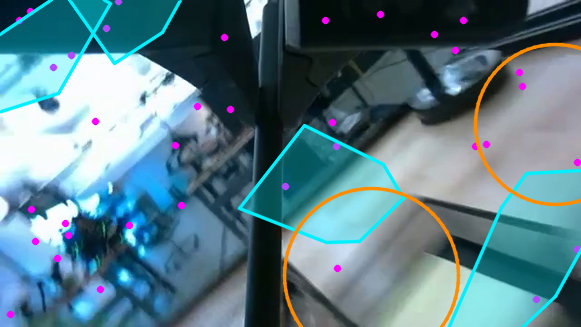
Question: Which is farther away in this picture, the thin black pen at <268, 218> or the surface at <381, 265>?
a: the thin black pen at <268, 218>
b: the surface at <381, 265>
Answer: b

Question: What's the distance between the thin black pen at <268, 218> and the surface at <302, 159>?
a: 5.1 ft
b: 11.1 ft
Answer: b

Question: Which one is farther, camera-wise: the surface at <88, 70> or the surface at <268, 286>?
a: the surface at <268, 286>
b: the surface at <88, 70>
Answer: b

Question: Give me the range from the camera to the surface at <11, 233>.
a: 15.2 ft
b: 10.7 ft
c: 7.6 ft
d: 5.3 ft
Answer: b

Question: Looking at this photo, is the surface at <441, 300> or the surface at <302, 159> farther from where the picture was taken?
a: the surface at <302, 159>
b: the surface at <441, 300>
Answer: a

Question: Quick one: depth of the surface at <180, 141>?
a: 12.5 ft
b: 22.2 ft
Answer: a

